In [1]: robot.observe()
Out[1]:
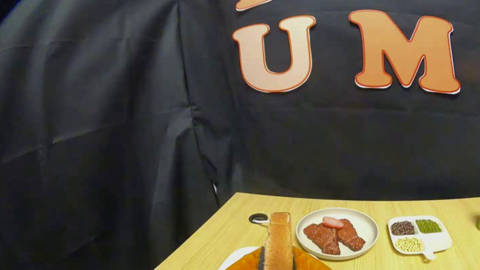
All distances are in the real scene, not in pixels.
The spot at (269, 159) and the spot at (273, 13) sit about 67.6 centimetres from each other.
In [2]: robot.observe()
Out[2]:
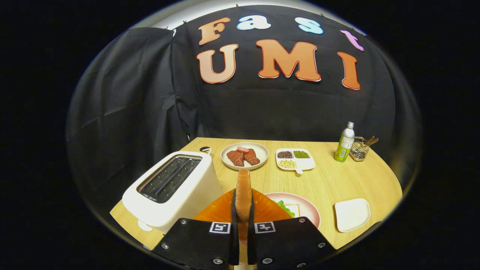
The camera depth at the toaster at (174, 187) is 16.8 centimetres.
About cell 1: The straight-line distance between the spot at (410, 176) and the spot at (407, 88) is 35.6 centimetres.
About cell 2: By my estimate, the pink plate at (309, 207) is 23.2 centimetres from the camera.
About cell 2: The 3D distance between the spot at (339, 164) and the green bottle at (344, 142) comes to 12.2 centimetres.
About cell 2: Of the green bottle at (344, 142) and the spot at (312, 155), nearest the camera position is the green bottle at (344, 142).
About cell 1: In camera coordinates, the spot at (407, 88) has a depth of 54.3 centimetres.
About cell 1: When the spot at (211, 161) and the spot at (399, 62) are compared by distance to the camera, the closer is the spot at (399, 62).
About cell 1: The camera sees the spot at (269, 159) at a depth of 88.1 centimetres.
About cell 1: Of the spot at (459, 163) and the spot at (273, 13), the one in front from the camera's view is the spot at (459, 163).
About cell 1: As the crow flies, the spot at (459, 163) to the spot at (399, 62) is 46.2 centimetres.
